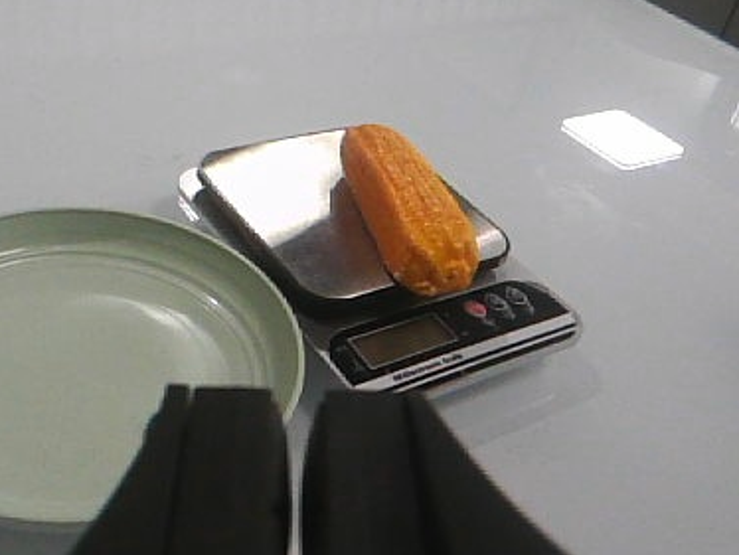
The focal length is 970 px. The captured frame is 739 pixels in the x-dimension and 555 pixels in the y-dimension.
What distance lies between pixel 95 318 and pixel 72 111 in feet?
0.714

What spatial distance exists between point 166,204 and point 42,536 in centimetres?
24.0

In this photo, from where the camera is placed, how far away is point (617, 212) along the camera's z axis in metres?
0.662

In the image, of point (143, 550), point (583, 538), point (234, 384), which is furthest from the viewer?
point (234, 384)

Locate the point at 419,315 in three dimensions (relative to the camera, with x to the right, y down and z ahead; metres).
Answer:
(0.025, 0.019, 0.494)

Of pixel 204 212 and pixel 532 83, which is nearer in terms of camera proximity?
pixel 204 212

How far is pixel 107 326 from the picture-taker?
463 millimetres

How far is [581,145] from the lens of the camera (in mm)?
727

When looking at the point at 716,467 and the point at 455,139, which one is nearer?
the point at 716,467

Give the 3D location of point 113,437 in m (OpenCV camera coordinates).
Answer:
(-0.109, 0.068, 0.410)

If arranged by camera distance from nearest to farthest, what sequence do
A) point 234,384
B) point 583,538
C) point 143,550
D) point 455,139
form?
point 143,550 < point 583,538 < point 234,384 < point 455,139

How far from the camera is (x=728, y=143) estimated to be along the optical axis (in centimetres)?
77.6

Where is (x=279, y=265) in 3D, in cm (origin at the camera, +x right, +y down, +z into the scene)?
(-4.5, -0.6, 48.1)

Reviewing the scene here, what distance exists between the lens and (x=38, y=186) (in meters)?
0.555

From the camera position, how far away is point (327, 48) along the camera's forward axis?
0.782m

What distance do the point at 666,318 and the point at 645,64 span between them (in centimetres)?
37.3

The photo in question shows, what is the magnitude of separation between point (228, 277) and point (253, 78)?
0.898ft

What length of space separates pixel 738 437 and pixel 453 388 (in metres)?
0.154

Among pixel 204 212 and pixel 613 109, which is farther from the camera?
pixel 613 109

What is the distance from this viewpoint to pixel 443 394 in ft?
1.519

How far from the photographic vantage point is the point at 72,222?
49.2 cm

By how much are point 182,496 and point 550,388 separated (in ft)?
1.419

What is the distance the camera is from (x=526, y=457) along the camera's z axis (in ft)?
1.530
